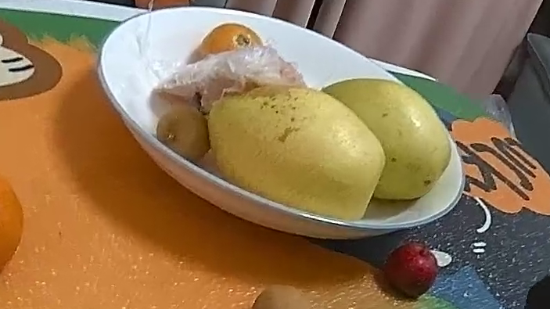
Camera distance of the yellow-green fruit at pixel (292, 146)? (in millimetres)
It's roughly 232 millimetres from the lens.

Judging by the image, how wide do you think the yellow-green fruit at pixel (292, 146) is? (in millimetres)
I'd estimate 51 millimetres.

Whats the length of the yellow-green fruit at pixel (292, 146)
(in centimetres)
About 8.0 centimetres.

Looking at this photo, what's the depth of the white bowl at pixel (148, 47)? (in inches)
That's 12.7 inches.

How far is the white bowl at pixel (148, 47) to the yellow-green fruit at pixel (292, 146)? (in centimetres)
It's about 13.0 centimetres.

